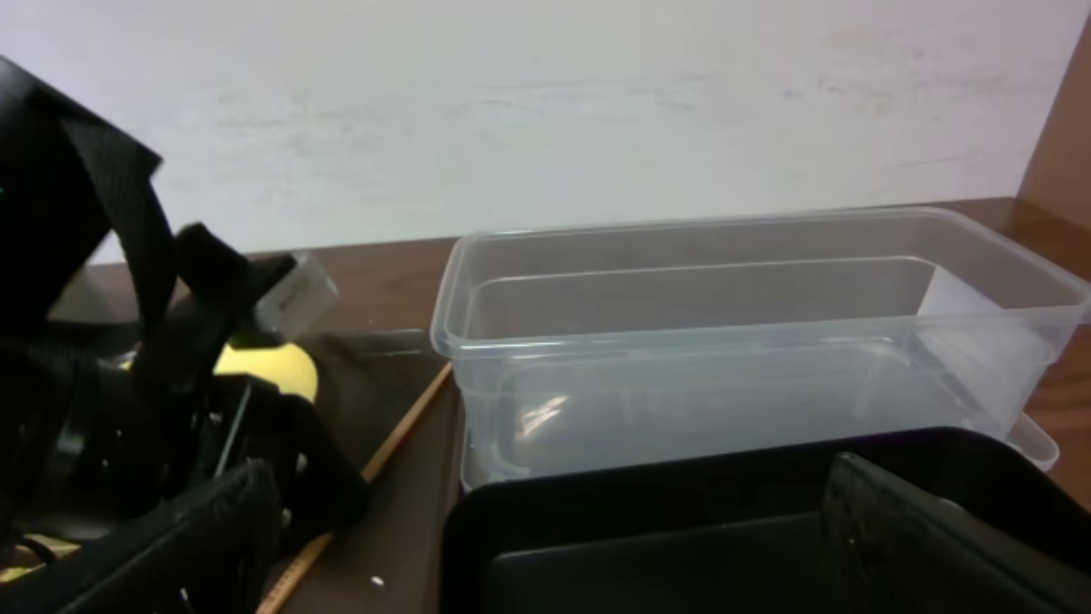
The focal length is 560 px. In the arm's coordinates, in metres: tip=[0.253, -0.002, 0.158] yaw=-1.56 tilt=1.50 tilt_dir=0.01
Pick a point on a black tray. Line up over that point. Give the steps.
Black tray: pixel (687, 536)
Spot straight below the gripper: below the picture
Error right in the picture ≈ 0.057 m
Error up in the picture ≈ 0.116 m
Picture right, in the arm's axes = (cos(yaw), sin(yaw)) = (cos(-1.56), sin(-1.56)) = (0.011, -1.000)
Picture up, in the arm's axes = (-sin(yaw), cos(yaw)) = (1.000, 0.011)
Move = error right · picture right + error up · picture up = 0.057 · (0.011, -1.000) + 0.116 · (1.000, 0.011) = (0.117, -0.056) m
New position = tip + move = (0.253, -0.002) + (0.117, -0.056) = (0.370, -0.058) m
Length of the move = √(0.117² + (-0.056)²) = 0.130 m
Lined up already (within 0.02 m)? 0.130 ≥ 0.02, so no
